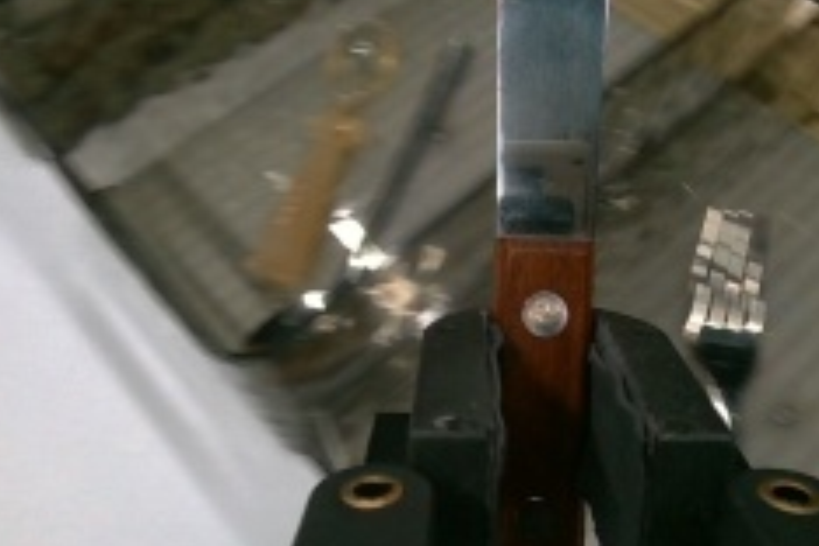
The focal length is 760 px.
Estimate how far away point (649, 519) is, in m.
0.072
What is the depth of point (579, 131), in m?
0.089
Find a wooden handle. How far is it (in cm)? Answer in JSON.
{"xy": [285, 257], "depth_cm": 29.1}
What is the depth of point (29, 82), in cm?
28.8
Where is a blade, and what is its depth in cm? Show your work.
Location: (547, 106)
Edges: (498, 64), (599, 67)
Span in the image = √((599 - 498)² + (67 - 64)²) = 101 px
Physical span ≈ 1.2 cm
Depth = focal length · physical span / span in the image = 760 · 1.2 / 101 = 9.0 cm
